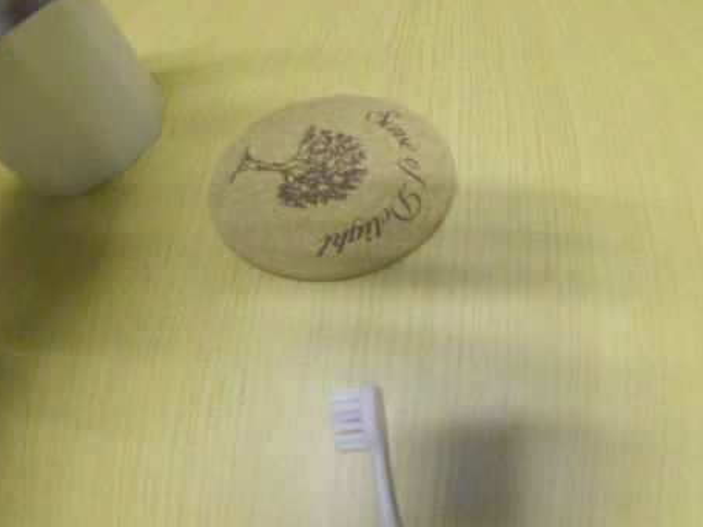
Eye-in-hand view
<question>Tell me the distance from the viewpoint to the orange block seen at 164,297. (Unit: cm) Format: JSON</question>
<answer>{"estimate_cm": null}</answer>
<question>Where in the image do you see a white cup, and how far from the camera (in cm)? Format: JSON</question>
<answer>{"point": [53, 91], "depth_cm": 14.6}</answer>
<question>What's nearer the camera in this picture, the spot at 167,124 or the spot at 566,375? Format: JSON</question>
<answer>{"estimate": "spot at 566,375"}</answer>
<question>Work out how far the spot at 540,191 is from the camera's viewpoint. (Unit: cm) Format: JSON</question>
<answer>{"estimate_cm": 17.9}</answer>
